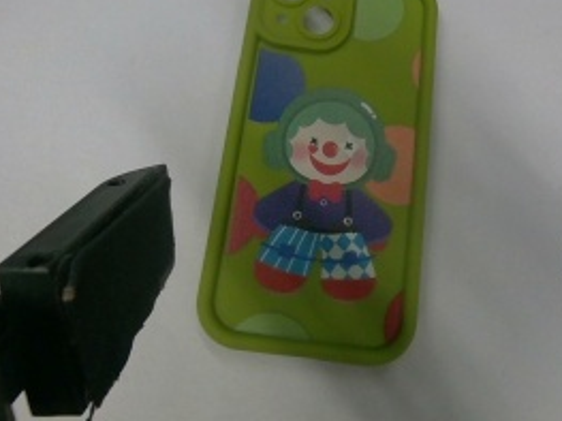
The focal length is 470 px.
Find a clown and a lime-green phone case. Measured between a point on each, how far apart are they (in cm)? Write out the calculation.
Clown: at (325, 223), depth ≈ 16.5 cm
Lime-green phone case: at (310, 272), depth ≈ 16.1 cm
Offset across the image ≈ 1.7 cm
Depth offset = 16.5 - 16.1 = 0.4 cm
Total distance = sqrt(offset across the image^2 + depth offset^2) = sqrt(1.7^2 + 0.4^2) = 1.7 cm
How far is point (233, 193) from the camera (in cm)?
16.5
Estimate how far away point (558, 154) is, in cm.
18.7
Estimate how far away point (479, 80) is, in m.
0.19
